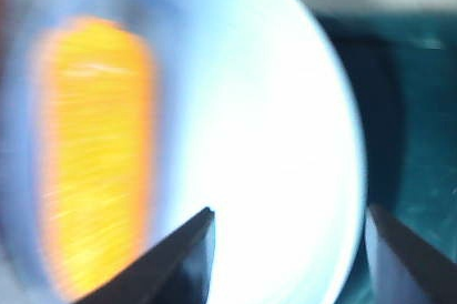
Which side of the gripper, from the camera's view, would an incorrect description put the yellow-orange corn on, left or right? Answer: right
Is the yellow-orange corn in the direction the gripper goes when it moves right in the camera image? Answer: no
